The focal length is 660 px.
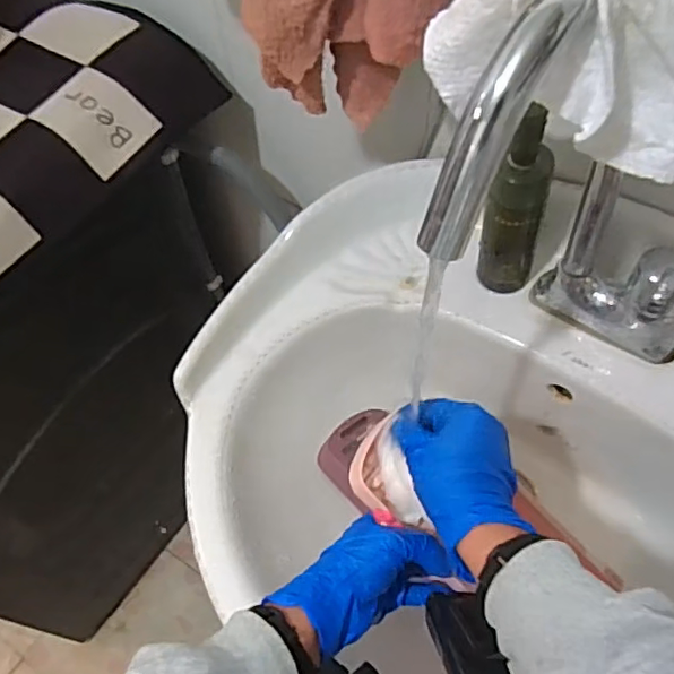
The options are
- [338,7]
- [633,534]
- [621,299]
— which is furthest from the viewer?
[633,534]

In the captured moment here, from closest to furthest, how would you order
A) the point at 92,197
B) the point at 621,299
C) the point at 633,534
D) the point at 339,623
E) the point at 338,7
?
1. the point at 339,623
2. the point at 338,7
3. the point at 621,299
4. the point at 633,534
5. the point at 92,197

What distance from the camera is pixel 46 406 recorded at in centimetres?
78.8

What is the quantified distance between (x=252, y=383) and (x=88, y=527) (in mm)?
553

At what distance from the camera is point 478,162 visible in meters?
0.297

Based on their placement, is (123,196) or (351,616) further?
(123,196)

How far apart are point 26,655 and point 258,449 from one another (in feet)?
2.840

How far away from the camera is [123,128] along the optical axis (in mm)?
656

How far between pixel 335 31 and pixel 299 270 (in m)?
0.207

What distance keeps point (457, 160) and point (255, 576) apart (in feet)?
1.177

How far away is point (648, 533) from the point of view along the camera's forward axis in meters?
0.557

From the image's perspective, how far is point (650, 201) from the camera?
1.724ft

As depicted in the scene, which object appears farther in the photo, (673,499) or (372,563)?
(673,499)

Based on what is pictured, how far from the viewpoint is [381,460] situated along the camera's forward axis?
47.9cm

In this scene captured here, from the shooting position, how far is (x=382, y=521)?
0.457 metres

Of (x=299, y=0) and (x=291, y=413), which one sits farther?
(x=291, y=413)

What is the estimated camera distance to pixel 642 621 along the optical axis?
28.6 centimetres

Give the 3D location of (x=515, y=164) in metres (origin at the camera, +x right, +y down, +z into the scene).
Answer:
(0.127, -0.121, 0.483)

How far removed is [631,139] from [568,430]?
0.327 m

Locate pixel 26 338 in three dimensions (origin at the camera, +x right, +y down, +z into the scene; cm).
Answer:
(-32.8, 0.5, 70.6)

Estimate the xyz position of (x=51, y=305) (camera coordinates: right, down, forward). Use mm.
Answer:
(-307, -30, 723)

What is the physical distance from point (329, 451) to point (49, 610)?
63.7 cm

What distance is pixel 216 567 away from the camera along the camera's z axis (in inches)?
19.73
